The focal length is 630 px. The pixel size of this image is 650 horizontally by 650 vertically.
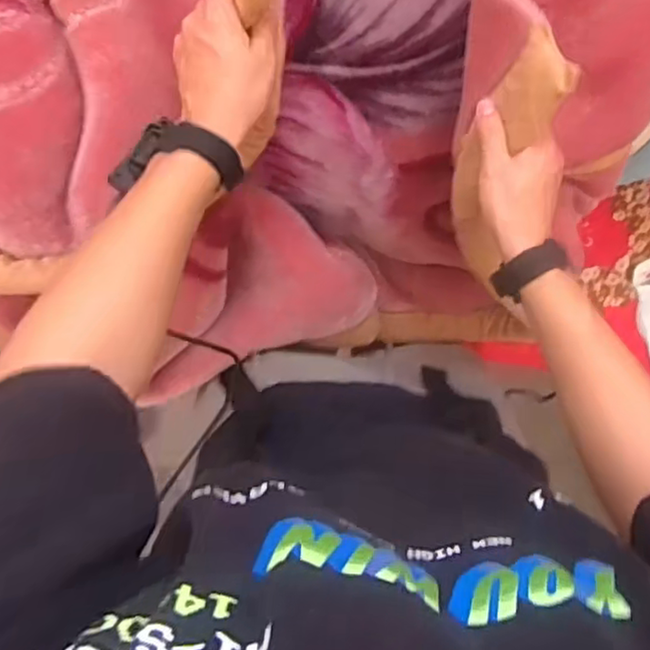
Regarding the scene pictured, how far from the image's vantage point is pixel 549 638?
0.912 feet

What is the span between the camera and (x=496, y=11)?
45.2cm

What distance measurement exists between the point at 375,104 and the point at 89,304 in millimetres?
342

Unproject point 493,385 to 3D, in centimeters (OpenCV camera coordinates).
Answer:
(22.6, 7.7, 83.0)

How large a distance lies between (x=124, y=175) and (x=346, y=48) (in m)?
0.238

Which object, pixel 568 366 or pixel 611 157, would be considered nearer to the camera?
pixel 568 366

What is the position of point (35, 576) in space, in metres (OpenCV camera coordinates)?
(-0.105, 0.091, 0.282)

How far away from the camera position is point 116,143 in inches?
23.17

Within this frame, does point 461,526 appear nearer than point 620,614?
No

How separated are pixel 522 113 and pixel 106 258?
0.310 meters

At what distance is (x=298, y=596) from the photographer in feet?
0.898

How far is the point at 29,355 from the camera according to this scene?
0.414 meters

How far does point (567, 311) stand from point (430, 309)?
43.1cm

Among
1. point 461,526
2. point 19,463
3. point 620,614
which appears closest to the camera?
point 620,614

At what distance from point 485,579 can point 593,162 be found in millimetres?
427

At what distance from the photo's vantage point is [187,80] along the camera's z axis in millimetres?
485

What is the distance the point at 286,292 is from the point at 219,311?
79 millimetres

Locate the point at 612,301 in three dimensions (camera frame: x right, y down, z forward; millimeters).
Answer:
(448, -36, 927)

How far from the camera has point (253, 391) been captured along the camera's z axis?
2.299ft

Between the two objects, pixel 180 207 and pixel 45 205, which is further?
pixel 45 205

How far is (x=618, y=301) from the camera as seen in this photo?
92.5cm

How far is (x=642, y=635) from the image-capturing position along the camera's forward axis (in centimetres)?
28.2

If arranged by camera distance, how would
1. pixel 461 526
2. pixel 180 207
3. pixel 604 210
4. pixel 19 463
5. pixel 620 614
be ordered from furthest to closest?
pixel 604 210 → pixel 180 207 → pixel 461 526 → pixel 19 463 → pixel 620 614
